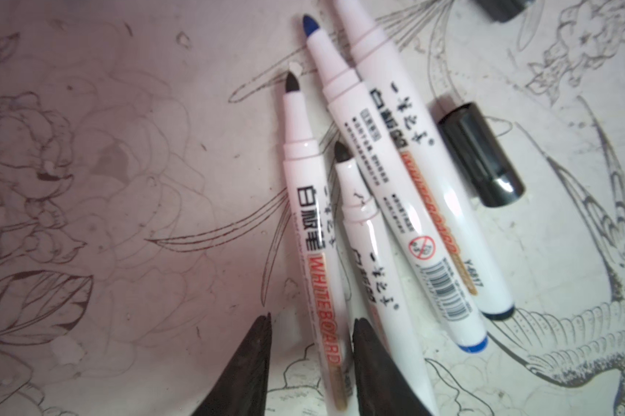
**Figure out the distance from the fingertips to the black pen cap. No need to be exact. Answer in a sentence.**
Measured from the fingertips, the black pen cap is 8 centimetres away.

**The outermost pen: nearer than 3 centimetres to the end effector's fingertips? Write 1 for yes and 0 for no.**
0

